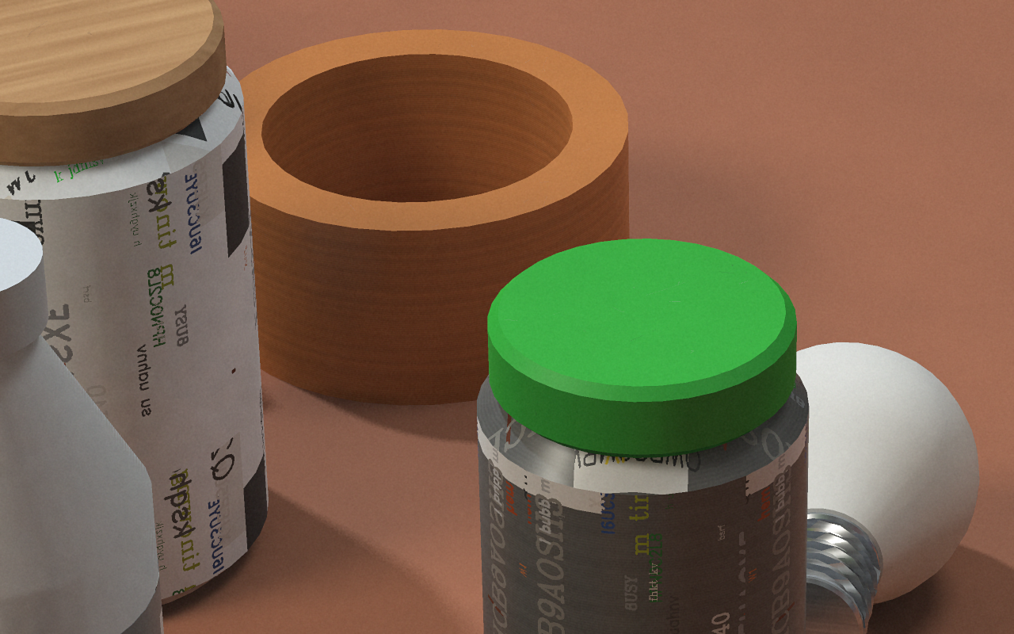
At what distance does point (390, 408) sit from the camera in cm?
101.3

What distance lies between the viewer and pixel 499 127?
3.510ft

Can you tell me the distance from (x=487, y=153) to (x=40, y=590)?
0.354 metres

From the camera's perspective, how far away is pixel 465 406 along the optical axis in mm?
1012

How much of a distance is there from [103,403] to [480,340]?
0.130m

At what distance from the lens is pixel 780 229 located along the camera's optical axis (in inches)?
42.60

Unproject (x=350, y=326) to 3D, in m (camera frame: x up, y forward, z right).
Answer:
(-0.002, 1.005, -0.037)

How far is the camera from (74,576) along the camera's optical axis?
0.745 m

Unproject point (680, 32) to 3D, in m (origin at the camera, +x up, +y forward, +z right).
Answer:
(0.079, 1.177, 0.048)

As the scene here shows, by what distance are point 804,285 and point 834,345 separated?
5.23 inches

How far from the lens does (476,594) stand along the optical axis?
94.5 centimetres

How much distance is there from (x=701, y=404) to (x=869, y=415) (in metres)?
0.163

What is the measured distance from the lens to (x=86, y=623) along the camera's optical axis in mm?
751

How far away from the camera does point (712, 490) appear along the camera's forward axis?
0.755 m

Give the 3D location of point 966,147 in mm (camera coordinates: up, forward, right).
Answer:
(45, 1117, 121)

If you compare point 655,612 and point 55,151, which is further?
point 55,151

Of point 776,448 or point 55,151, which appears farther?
point 55,151

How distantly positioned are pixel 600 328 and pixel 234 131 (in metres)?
0.165

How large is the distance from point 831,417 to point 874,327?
0.450ft

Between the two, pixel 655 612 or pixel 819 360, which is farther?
pixel 819 360

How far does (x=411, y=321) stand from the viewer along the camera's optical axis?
1.002 metres
